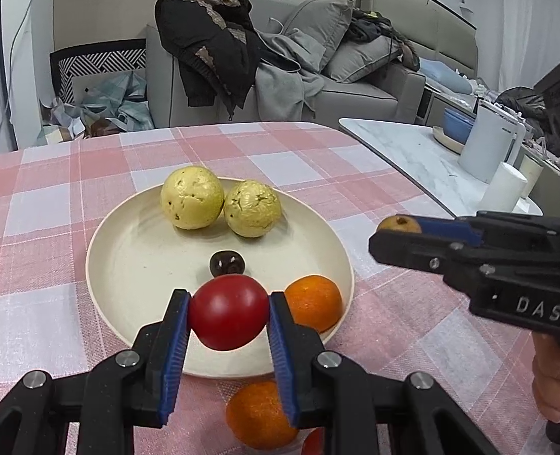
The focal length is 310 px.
Please verify whether the lens is less than 3 m from the point at 330,55.
A) No
B) Yes
B
Tell me the distance from the viewpoint to the point at 413,116.
A) 0.84 m
B) 0.43 m
C) 1.66 m
C
How far is it from the point at 142,105 over to the point at 25,108?
A) 1.05 m
B) 0.66 m
C) 1.67 m
B
Do you think the point at 142,105 or the point at 25,108 is closer to the camera?
A) the point at 142,105
B) the point at 25,108
B
Say whether the point at 165,225 is located less than 0.6 m from the camera that shot this.
A) Yes
B) No
A
How far off is the point at 330,55 from the point at 282,32?
A) 0.30 m
B) 0.47 m
A
Tell me the distance from the camera to the point at 282,32.
A) 1.49 m
B) 0.84 m
A
